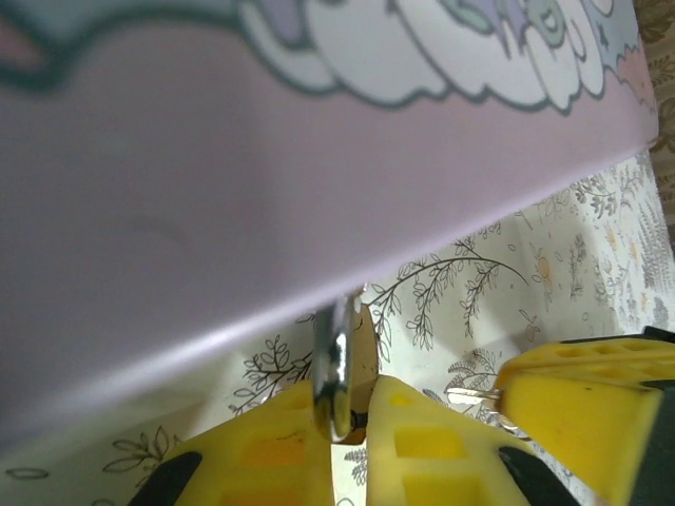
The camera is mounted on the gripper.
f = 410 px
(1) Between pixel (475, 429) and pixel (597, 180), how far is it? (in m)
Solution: 0.31 meters
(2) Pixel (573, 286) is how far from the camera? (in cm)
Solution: 24 centimeters
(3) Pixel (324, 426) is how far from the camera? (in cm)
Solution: 7 centimeters
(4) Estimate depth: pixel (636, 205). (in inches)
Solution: 15 inches
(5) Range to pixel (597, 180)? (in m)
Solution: 0.31 meters
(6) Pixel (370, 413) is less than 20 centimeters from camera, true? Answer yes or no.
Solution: yes
